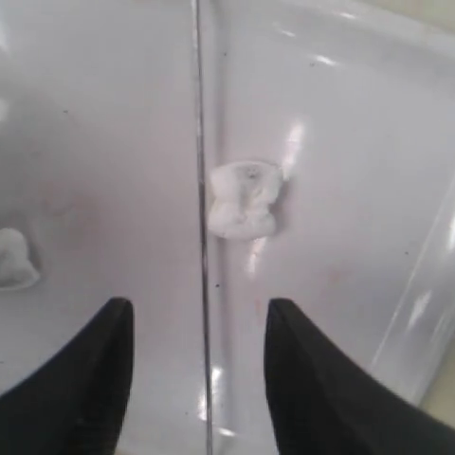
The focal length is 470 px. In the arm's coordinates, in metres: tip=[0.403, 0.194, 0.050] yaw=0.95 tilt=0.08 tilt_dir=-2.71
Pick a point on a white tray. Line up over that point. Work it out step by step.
White tray: pixel (47, 123)
Spot straight below the gripper: (211, 236)
Error right in the picture ≈ -0.065 m
Error up in the picture ≈ 0.041 m
Picture right, in the arm's axes = (cos(yaw), sin(yaw)) = (cos(0.95), sin(0.95)) = (0.582, 0.813)
Picture up, in the arm's axes = (-sin(yaw), cos(yaw)) = (-0.813, 0.582)
Move = error right * picture right + error up * picture up = -0.065 * (0.582, 0.813) + 0.041 * (-0.813, 0.582) = (-0.071, -0.029) m
Target = tip + move = (0.403, 0.194) + (-0.071, -0.029) = (0.332, 0.165) m
Length of the move = sqrt((-0.071)^2 + (-0.029)^2) = 0.077 m
Already lined up (within 0.02 m)? 0.077 >= 0.02, so no
